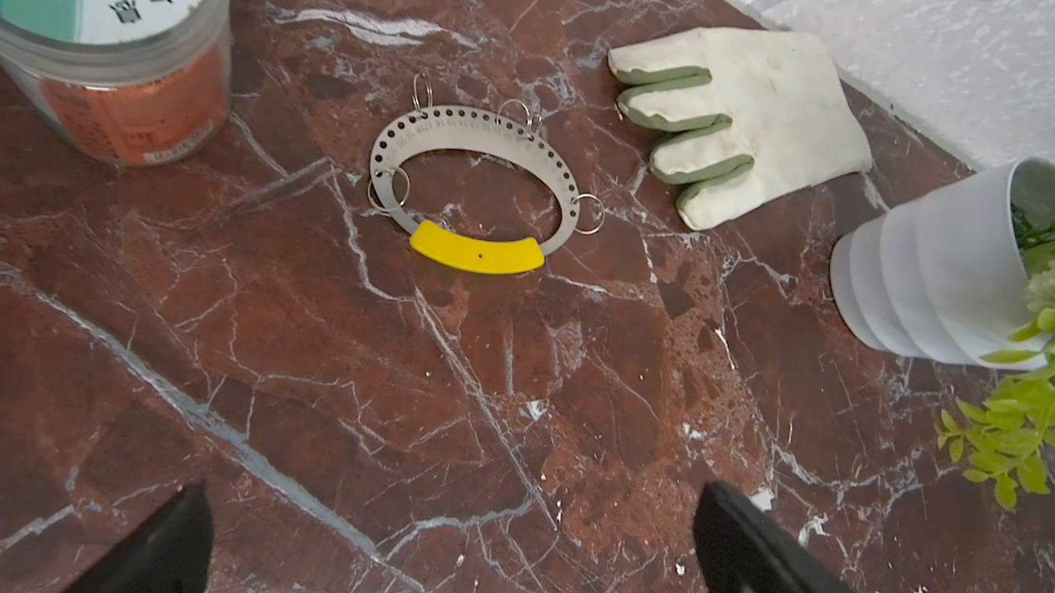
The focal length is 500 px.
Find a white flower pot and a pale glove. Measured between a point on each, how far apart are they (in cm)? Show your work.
White flower pot: at (927, 268), depth ≈ 32.7 cm
Pale glove: at (745, 90), depth ≈ 39.2 cm
Gap across the image ≈ 15.1 cm
Depth gap = 39.2 − 32.7 = 6.5 cm
Straight-line distance = √(gap across the image² + depth gap²) = √(15.1² + 6.5²) = 16.4 cm
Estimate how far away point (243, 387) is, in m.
0.227
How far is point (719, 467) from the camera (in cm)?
31.5
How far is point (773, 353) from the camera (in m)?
0.356
